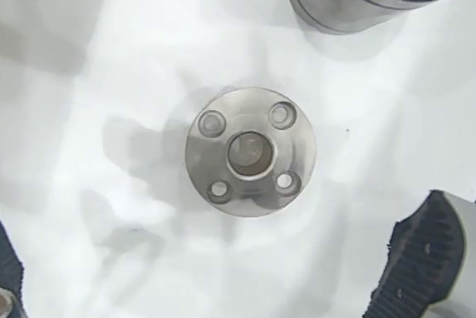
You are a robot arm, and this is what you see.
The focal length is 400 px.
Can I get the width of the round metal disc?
About 2.2 inches across.

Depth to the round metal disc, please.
Its depth is about 6.5 inches.

